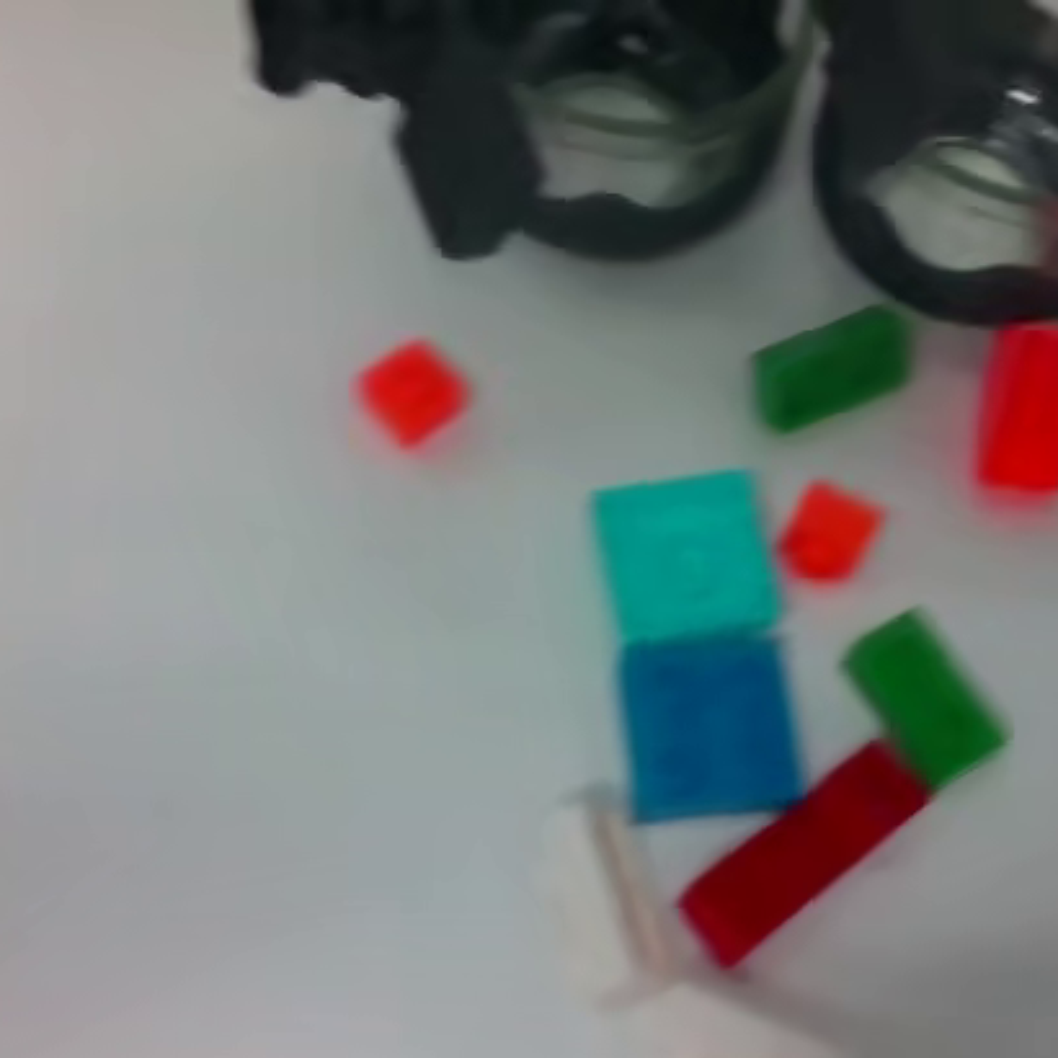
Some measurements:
Q1. After a top-bottom mirror of this image, would the small green block near x=827, y=372 sit in the right or left half?
A1. Right

Q2. Splitting the image down the middle, would the right piece hold more or less of the small green block near x=827, y=372 than the left piece?
A2. More

